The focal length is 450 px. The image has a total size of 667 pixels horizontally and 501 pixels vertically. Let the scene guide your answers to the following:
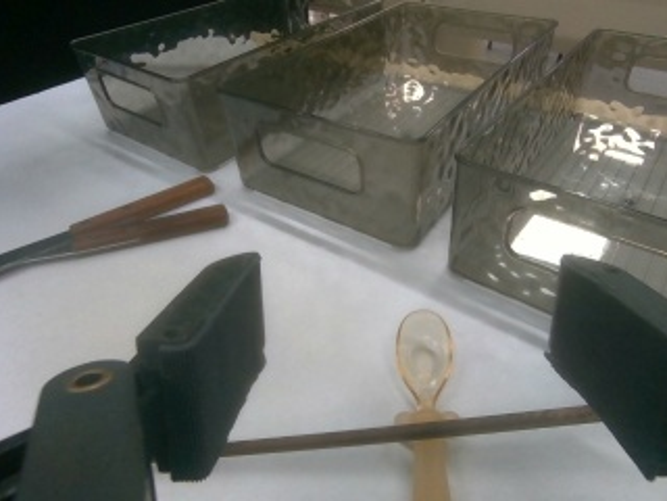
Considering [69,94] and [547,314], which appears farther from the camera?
[69,94]

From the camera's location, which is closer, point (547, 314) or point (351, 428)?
point (351, 428)

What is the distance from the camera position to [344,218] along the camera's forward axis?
0.984 feet

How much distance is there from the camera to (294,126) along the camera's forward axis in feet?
0.906

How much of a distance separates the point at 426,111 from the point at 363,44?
89 millimetres

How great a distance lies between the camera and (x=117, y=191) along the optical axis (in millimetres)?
365

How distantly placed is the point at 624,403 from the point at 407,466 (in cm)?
12.7

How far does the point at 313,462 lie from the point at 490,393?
86 mm

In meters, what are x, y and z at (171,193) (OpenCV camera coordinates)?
(-0.116, -0.041, 0.336)

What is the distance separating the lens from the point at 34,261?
11.87 inches

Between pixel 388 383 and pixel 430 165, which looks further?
pixel 430 165

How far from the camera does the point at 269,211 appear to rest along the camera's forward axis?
1.075ft

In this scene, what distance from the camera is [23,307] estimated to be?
0.898 feet

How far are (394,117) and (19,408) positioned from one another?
0.349 meters

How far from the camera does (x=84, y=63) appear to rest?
15.63 inches

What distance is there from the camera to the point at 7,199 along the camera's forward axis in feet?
1.193

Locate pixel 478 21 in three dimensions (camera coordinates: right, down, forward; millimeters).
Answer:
(138, -217, 421)

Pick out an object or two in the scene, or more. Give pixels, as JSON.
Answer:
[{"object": "small clear spoon", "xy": [422, 370]}]
